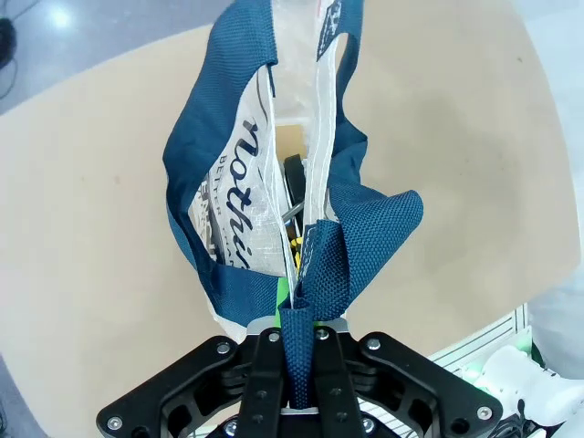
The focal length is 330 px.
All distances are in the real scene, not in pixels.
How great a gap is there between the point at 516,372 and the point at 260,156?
2.579 ft

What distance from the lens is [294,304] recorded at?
0.118 meters

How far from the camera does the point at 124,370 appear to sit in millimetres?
437

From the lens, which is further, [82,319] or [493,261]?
[493,261]

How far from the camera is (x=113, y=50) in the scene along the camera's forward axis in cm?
124.1

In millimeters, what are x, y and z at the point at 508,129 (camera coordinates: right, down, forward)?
(387, -168, 485)

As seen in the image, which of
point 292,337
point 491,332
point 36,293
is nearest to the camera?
point 292,337

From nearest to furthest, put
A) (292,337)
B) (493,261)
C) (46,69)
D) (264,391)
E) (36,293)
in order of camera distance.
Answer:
(264,391) → (292,337) → (36,293) → (493,261) → (46,69)

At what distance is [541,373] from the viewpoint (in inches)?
20.37

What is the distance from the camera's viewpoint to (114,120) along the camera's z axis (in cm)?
41.8

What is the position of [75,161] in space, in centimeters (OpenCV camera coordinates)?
(-32.2, -9.3, 41.4)

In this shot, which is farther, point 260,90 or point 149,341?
point 149,341

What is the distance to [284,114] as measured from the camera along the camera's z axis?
118 millimetres

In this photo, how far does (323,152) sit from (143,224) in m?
0.383

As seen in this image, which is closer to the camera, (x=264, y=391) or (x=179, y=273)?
(x=264, y=391)

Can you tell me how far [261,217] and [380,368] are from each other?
0.069 meters

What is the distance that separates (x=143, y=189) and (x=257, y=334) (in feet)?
1.243

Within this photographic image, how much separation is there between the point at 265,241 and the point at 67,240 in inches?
17.19

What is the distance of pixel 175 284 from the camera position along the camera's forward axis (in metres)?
0.440

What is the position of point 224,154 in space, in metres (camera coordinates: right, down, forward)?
(-0.027, -0.028, 0.129)

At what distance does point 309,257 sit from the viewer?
116 mm

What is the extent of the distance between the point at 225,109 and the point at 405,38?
1.546 feet

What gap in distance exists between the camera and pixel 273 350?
0.330ft
